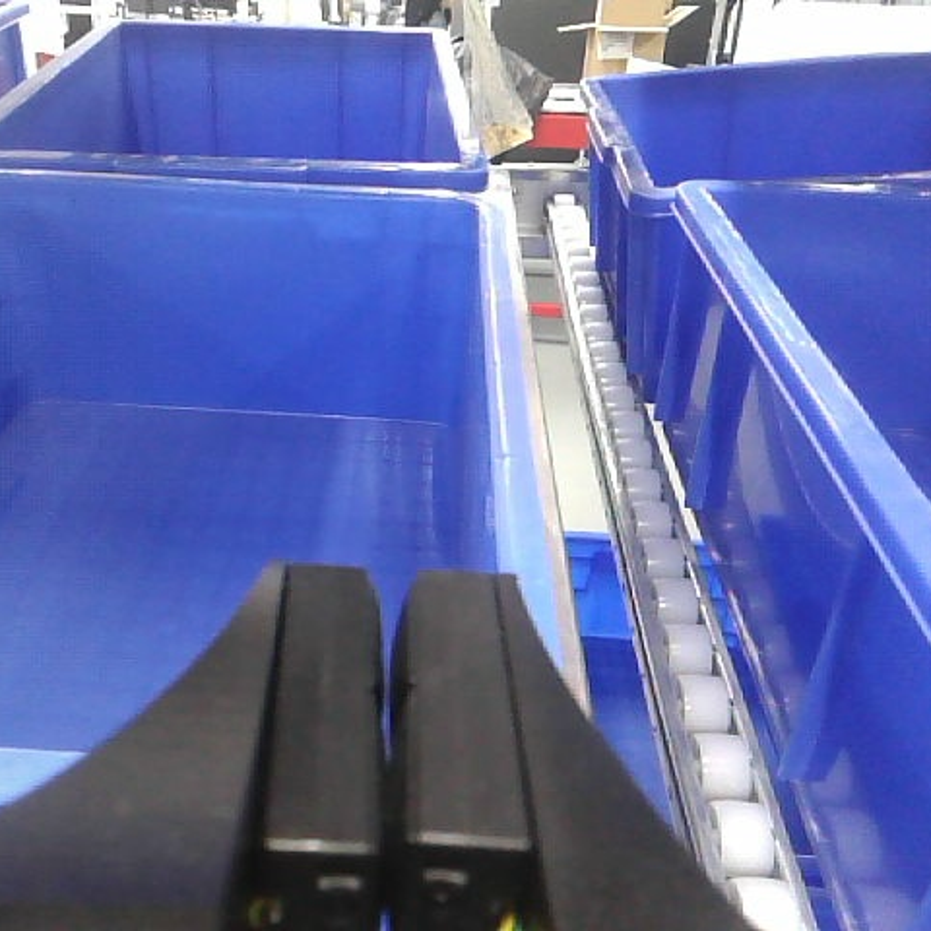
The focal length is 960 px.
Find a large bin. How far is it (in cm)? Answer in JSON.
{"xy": [833, 392], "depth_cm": 37.3}
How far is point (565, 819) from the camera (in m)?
0.077
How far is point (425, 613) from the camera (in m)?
0.109
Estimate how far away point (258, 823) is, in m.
0.076
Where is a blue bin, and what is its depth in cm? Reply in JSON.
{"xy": [156, 97], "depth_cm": 100.1}
